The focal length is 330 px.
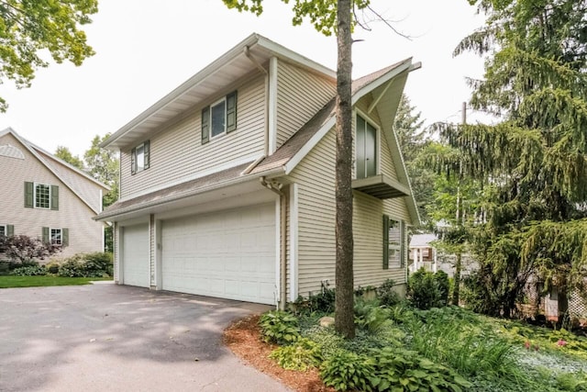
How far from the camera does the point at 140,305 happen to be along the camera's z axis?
7477 millimetres

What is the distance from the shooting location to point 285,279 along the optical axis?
21.1 ft

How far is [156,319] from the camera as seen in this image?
6098 mm

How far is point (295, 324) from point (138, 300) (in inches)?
191

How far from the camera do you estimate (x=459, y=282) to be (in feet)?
38.0

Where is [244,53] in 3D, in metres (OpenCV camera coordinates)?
(-1.03, -2.98, 6.86)

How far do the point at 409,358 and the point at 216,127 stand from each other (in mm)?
6925

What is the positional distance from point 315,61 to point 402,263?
737 cm

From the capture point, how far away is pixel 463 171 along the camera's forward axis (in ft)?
30.0

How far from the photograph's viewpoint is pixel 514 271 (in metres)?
8.97

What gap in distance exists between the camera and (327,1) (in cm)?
666

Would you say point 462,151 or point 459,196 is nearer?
point 462,151

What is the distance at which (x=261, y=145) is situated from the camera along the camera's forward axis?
7246mm

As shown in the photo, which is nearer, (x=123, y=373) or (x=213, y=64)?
(x=123, y=373)

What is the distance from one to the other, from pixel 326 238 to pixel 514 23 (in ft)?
28.9

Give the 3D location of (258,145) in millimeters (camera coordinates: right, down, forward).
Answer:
(-792, -1131, 7336)

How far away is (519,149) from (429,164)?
222 centimetres

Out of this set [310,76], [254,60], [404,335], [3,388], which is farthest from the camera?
[310,76]

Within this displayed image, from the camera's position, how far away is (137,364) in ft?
12.8

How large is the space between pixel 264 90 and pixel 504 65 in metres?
7.15

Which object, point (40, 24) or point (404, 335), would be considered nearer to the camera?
point (404, 335)

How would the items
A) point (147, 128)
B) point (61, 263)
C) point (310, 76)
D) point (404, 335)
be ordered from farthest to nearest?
point (61, 263) → point (147, 128) → point (310, 76) → point (404, 335)

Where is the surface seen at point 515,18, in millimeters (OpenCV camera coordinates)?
(6368, -5068, 9367)
